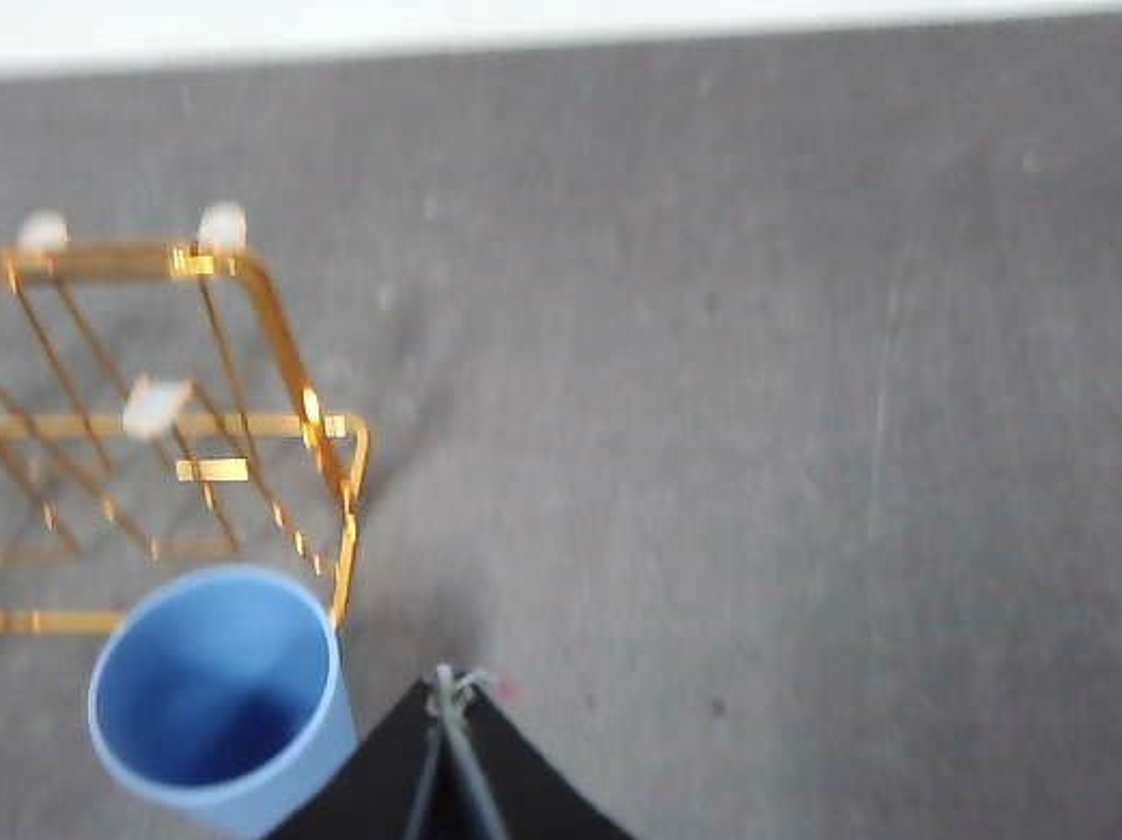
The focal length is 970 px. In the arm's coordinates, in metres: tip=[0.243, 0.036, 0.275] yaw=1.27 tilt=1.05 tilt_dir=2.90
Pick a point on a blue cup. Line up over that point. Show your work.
Blue cup: pixel (218, 709)
Going straight down, the gripper lands: below the image
Offset right in the image ≈ -0.116 m
Offset up in the image ≈ 0.118 m
Image right, in the arm's axes = (cos(yaw), sin(yaw)) = (cos(1.27), sin(1.27)) = (0.296, 0.955)
Image up, in the arm's axes = (-sin(yaw), cos(yaw)) = (-0.955, 0.296)
Move = offset right × image right + offset up × image up = -0.116 × (0.296, 0.955) + 0.118 × (-0.955, 0.296) = (-0.147, -0.076) m
Target = tip + move = (0.243, 0.036) + (-0.147, -0.076) = (0.096, -0.040) m
Distance to move = √((-0.147)² + (-0.076)²) = 0.165 m
Lined up to begin with (within 0.02 m)? 0.165 ≥ 0.02, so no
